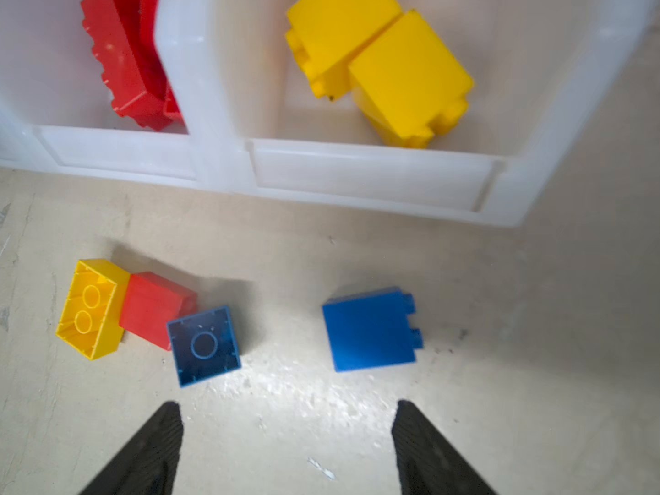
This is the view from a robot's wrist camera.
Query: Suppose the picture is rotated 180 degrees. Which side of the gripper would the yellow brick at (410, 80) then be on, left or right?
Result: left
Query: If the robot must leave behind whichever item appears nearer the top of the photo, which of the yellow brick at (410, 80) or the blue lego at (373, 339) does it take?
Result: the blue lego
